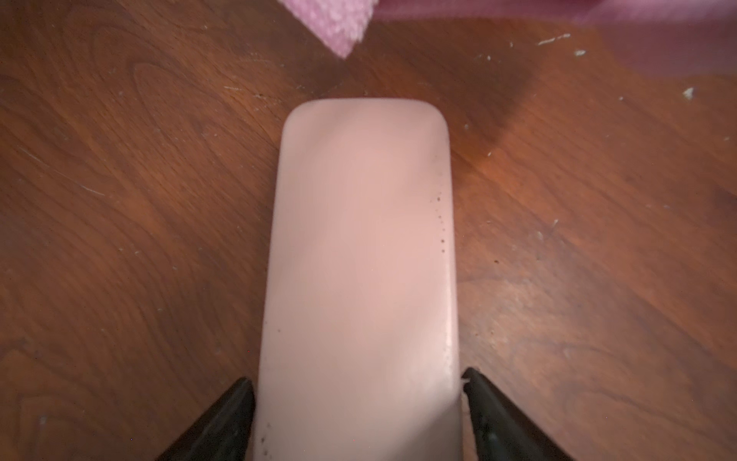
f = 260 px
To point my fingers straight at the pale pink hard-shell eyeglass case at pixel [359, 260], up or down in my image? up
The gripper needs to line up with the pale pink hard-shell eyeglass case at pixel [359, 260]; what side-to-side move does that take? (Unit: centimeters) 0.2 to the left
